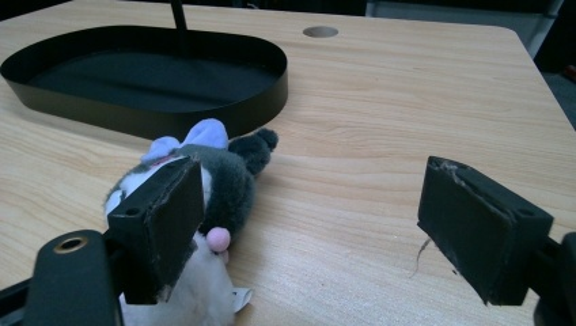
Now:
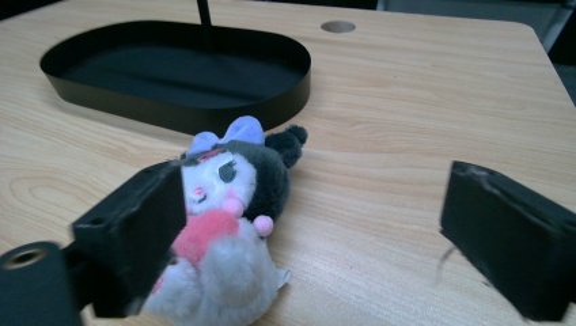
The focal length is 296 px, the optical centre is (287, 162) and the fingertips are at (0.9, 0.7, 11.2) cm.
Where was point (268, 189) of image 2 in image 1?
[224, 198]
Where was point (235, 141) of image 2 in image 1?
[192, 145]
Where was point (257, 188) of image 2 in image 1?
[212, 196]
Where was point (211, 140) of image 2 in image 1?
[170, 145]
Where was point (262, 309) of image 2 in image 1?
out of view
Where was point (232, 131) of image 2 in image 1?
[193, 134]
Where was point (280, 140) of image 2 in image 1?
[246, 144]
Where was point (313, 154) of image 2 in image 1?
[287, 160]
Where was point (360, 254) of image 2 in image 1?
[334, 269]
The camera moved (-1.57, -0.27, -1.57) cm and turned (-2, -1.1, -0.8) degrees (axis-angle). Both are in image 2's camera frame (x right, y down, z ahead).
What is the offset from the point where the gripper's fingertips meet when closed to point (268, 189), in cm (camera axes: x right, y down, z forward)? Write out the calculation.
In image 1: (224, 198)
Lens distortion: small
Corrected for the turn = (224, 198) rotated by (2, 1.1, 0.8) degrees = (230, 187)
Disparity in x = 230 - 268 = -38 px
Pixels from centre = 230 - 287 = -57 px
Depth = (focal length × move right - pixels from centre × move ahead) / disparity = (296 × (-1.57) - (-57) × (-1.57)) / (-38) = (-464.72 - 89.49) / (-38) = -554.21 / (-38) = 14.6 cm
Right of the camera = (x - centre x) × depth / focal length = (268 - 287) × 14.6 / 296 = -0.9 cm
Down from the camera = (y - centre y) × depth / focal length = (189 - 162) × 14.6 / 296 = 1.3 cm
From the fingertips = (right, down, depth) - fingertips = (-0.9, 1.3, 14.6) - (0.9, 0.7, 11.2) = (-1.8, 0.6, 3.4) cm
Between the fingers? no
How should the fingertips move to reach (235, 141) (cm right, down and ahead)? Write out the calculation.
In image 1: (192, 145)
Lens distortion: small
Corrected for the turn = (192, 145) rotated by (2, 1.1, 0.8) degrees = (198, 133)
Disparity in x = 198 - 235 = -37 px
Pixels from centre = 198 - 287 = -89 px
Depth = (focal length × move right - pixels from centre × move ahead) / disparity = (296 × (-1.57) - (-89) × (-1.57)) / (-37) = (-464.72 - 139.73) / (-37) = -604.45 / (-37) = 16.3 cm
Right of the camera = (x - centre x) × depth / focal length = (235 - 287) × 16.3 / 296 = -2.9 cm
Down from the camera = (y - centre y) × depth / focal length = (141 - 162) × 16.3 / 296 = -1.2 cm
From the fingertips = (right, down, depth) - fingertips = (-2.9, -1.2, 16.3) - (0.9, 0.7, 11.2) = (-3.8, -1.9, 5.1) cm
Between the fingers? no
